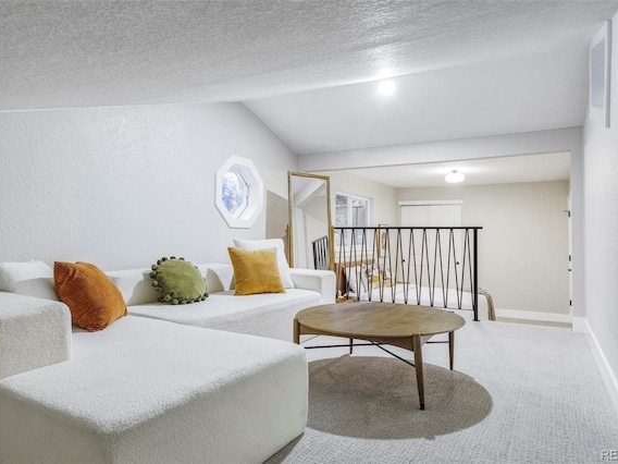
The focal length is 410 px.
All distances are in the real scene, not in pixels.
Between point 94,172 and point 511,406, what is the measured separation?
127 inches

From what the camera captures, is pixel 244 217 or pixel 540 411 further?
pixel 244 217

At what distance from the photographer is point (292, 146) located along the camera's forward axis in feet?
18.0

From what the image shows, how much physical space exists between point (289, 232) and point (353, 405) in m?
3.20

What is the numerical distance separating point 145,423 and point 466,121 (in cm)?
406

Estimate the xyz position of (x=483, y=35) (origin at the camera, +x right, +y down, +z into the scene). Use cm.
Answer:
(89, -101, 208)

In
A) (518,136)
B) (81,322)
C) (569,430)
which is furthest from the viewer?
(518,136)

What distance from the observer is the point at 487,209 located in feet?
26.2

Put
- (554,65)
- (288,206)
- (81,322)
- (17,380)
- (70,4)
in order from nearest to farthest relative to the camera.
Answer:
(70,4) < (17,380) < (81,322) < (554,65) < (288,206)

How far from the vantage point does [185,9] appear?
105 cm

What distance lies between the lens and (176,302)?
3.10m

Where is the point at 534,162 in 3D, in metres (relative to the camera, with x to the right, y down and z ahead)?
(3.24, -0.99, 5.80)

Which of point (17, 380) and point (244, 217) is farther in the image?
point (244, 217)

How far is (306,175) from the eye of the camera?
213 inches

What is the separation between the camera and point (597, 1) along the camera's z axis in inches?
80.3

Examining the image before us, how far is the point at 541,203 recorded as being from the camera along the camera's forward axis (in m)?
7.44

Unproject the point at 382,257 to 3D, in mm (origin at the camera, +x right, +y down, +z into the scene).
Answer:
(1522, 527, 8484)

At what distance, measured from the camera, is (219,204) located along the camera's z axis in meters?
4.37

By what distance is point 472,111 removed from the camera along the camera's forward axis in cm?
406

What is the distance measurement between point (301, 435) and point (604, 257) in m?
2.26

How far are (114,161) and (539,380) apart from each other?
3464 millimetres

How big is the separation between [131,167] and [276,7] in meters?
2.70

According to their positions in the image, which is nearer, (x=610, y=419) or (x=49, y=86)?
(x=49, y=86)
